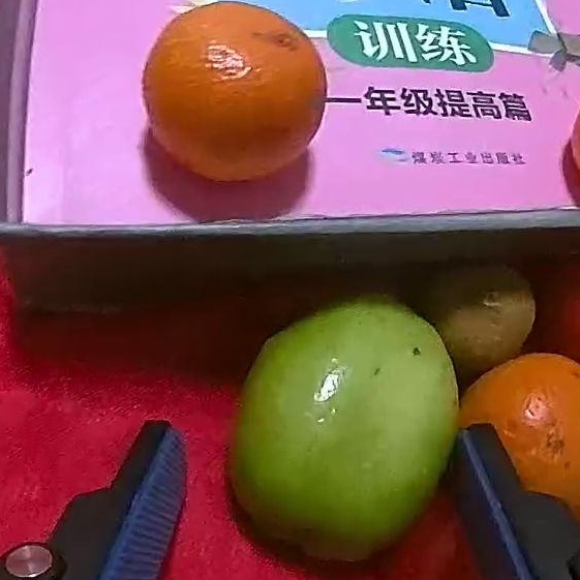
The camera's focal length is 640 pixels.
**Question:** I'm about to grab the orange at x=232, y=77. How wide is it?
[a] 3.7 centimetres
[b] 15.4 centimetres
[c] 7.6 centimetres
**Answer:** [a]

